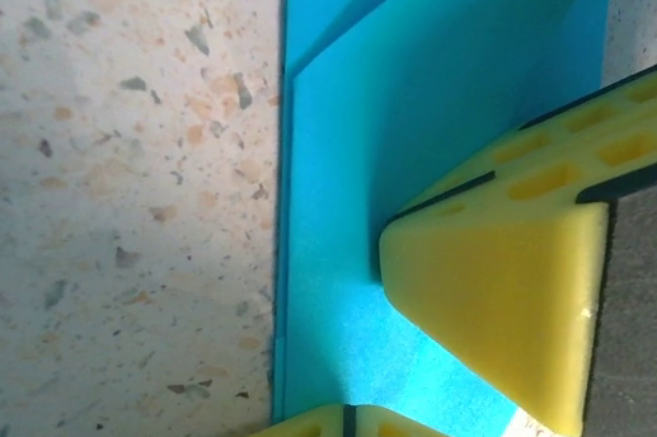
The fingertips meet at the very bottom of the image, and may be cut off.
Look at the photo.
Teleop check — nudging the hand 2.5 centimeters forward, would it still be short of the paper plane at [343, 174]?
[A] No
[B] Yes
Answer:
A
